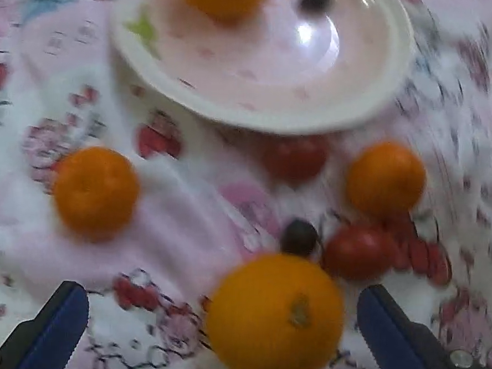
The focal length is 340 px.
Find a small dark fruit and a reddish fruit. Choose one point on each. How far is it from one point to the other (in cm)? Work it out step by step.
Small dark fruit: at (301, 237), depth ≈ 16.7 cm
Reddish fruit: at (359, 252), depth ≈ 15.9 cm
Gap across the image ≈ 3.0 cm
Depth gap = 16.7 − 15.9 = 0.8 cm
Total distance = √(gap across the image² + depth gap²) = √(3.0² + 0.8²) = 3.1 cm
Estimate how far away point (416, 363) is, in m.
0.066
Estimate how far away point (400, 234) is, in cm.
17.9
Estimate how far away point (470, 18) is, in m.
0.214
